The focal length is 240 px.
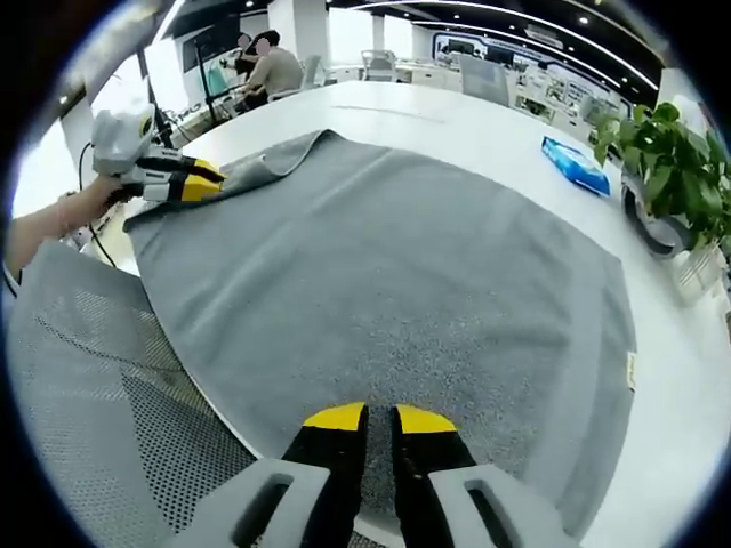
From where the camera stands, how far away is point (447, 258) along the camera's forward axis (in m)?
0.180

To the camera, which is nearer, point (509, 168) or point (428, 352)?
point (428, 352)

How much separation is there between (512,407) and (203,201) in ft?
1.267

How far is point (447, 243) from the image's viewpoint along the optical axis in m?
0.189

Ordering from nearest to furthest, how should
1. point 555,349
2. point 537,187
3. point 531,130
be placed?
point 555,349, point 537,187, point 531,130

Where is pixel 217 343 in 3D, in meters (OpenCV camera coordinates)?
(-0.111, 0.037, 0.143)

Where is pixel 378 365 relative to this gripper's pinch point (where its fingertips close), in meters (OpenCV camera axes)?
(-0.009, -0.012, 0.007)

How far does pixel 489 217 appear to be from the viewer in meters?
0.209

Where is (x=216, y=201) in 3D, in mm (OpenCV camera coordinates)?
(-203, -116, 247)

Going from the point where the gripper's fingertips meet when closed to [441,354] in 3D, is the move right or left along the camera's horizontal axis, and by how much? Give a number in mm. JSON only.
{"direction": "right", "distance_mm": 29}

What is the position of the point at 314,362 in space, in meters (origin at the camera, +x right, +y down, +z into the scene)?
(-0.035, 0.042, 0.137)

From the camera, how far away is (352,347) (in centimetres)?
14.2

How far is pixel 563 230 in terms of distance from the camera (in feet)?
0.669

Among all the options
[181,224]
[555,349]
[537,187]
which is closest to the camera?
[555,349]

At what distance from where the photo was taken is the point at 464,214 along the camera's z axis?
0.211 metres

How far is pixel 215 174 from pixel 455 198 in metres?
0.283

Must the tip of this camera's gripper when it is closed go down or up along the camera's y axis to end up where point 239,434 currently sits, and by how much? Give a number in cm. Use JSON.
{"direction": "down", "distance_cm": 3.0}

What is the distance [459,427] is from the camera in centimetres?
11.2

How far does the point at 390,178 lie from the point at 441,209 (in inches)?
2.93

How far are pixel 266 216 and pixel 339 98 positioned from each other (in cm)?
63.9

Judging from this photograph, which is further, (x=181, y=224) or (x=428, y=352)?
(x=181, y=224)

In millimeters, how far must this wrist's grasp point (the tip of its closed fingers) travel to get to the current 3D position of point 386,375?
10

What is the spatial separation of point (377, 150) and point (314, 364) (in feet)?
0.955

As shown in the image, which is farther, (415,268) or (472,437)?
(415,268)

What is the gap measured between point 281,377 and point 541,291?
0.653 ft

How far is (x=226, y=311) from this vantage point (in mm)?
157

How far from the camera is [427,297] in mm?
161
